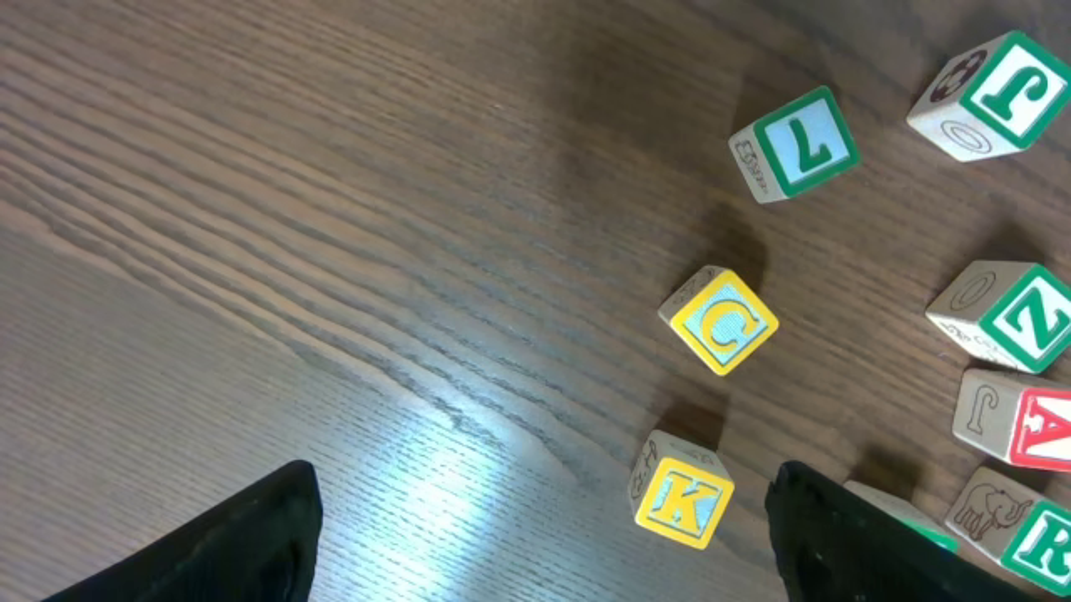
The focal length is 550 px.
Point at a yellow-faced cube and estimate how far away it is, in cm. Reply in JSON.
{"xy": [715, 315], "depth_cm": 19.8}
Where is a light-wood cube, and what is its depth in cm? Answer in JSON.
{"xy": [794, 149], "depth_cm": 19.0}
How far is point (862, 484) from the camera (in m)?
0.232
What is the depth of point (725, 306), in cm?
19.7
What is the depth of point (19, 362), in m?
0.249
